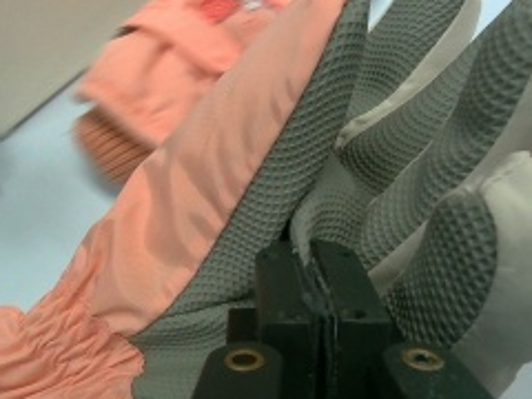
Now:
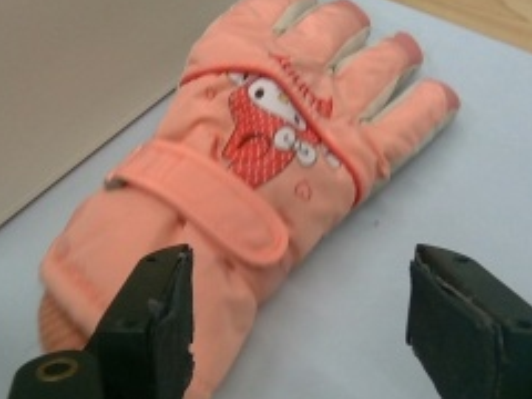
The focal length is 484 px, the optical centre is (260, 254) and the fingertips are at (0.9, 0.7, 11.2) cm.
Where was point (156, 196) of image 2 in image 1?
[151, 32]
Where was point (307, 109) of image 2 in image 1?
out of view
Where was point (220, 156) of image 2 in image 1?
[194, 7]
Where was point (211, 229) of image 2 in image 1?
[189, 47]
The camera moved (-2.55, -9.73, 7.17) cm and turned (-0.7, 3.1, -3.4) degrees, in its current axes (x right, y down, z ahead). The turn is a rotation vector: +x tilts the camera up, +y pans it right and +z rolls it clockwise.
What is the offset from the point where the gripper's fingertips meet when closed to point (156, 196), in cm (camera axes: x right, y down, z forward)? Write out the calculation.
In image 1: (151, 32)
Lens distortion: small
Without the rotation = (151, 32) rotated by (0.7, -3.1, 3.4) degrees = (136, 15)
Parallax in y = 15 − 196 = -181 px
Pixels from centre = 15 − 254 = -239 px
Depth = (focal length × move down − pixels from centre × move ahead) ÷ parallax = (484 × (-9.73) − (-239) × 7.17) ÷ (-181) = (-4709.32 − (-1713.63)) ÷ (-181) = -2995.69 ÷ (-181) = 16.6 cm
Right of the camera = (x − centre x) × depth ÷ focal length = (156 − 260) × 16.6 ÷ 484 = -3.6 cm
Down from the camera = (y − centre y) × depth ÷ focal length = (196 − 254) × 16.6 ÷ 484 = -2.0 cm
Offset = (right, down, depth) − fingertips = (-3.6, -2.0, 16.6) − (0.9, 0.7, 11.2) = (-4.5, -2.7, 5.4) cm
Would closing now pinch that exact spot? no
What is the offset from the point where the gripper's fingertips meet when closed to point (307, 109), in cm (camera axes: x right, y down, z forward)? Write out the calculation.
In image 1: out of view, so can't triangulate
Estimated depth ≈ 17.8 cm
Right of the camera = (x − centre x) × depth ÷ focal length = (307 − 260) × 17.8 ÷ 484 = 1.7 cm
Down from the camera = (y − centre y) × depth ÷ focal length = (109 − 254) × 17.8 ÷ 484 = -5.3 cm
Offset = (right, down, depth) − fingertips = (1.7, -5.3, 17.8) − (0.9, 0.7, 11.2) = (0.8, -6.0, 6.6) cm
Would closing now pinch that exact spot? no
